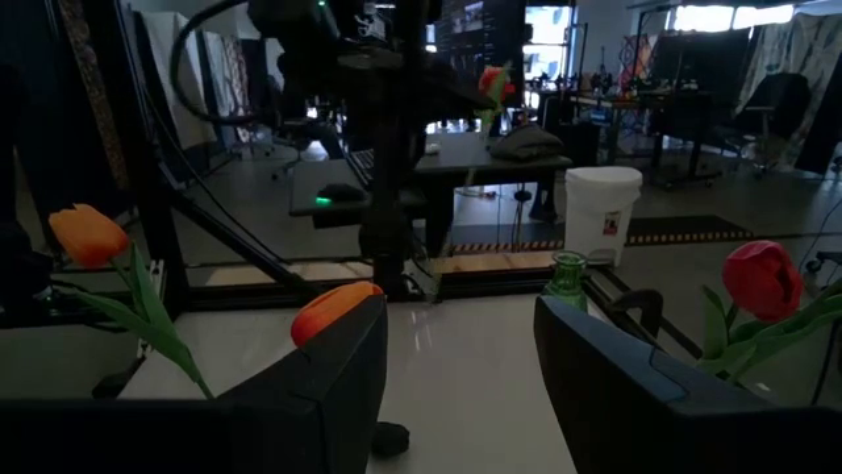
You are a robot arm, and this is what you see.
**What side-to-side motion aligns the claw with the red flower at x=761, y=277?**
right: 0.155 m

**Is it a move to the right to line the TCP up with the orange tulip at x=92, y=237? Reply YES or NO.**
NO

**Tell me how much farther the gripper must advance to line up with the red flower at x=761, y=277.**
roughly 0.093 m

**Checking: how far is the orange tulip at x=92, y=237 from my camera right now?**
roughly 0.290 m

